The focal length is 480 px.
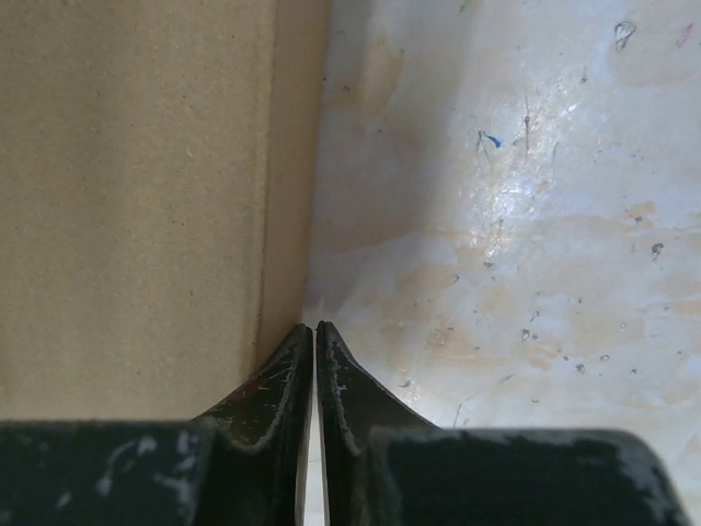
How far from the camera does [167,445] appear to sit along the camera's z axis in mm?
32

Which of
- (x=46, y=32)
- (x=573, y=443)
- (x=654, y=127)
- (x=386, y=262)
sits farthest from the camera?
(x=386, y=262)

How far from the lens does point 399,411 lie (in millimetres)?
81

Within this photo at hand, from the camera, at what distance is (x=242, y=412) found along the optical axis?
0.256ft

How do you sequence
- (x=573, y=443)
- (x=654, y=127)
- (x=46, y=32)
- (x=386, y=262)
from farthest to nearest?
(x=386, y=262)
(x=654, y=127)
(x=46, y=32)
(x=573, y=443)

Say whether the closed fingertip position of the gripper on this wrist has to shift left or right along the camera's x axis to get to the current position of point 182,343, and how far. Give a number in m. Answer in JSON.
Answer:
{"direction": "left", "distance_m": 0.031}

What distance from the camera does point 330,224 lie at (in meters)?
0.140

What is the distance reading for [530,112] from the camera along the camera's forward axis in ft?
0.389

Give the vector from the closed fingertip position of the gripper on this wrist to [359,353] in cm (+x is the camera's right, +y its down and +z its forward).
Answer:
(1.5, 0.9, 1.2)

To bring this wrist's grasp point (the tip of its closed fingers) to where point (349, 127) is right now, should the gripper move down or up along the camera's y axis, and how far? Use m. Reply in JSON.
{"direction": "up", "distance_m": 0.057}

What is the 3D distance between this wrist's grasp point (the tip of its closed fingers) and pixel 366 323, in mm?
18

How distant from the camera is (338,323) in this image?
0.156 m

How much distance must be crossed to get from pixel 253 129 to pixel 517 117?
0.216ft

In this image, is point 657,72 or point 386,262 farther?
point 386,262

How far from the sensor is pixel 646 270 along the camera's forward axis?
0.436 ft

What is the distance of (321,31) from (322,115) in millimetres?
21

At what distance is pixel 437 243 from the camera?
13.8 cm

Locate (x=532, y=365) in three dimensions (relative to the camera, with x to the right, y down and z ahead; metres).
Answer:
(0.058, 0.032, 0.153)

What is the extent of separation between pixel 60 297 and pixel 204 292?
0.041m

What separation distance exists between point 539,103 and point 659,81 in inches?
1.02

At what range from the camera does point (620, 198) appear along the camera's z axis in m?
0.125

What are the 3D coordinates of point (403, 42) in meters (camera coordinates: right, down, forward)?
(0.013, -0.053, 0.115)

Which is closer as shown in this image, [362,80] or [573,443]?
[573,443]

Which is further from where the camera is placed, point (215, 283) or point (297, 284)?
point (297, 284)

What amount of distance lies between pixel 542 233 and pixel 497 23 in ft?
0.181

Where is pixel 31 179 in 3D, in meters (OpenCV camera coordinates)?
(-0.076, -0.020, 0.108)

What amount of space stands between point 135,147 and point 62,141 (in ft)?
0.060
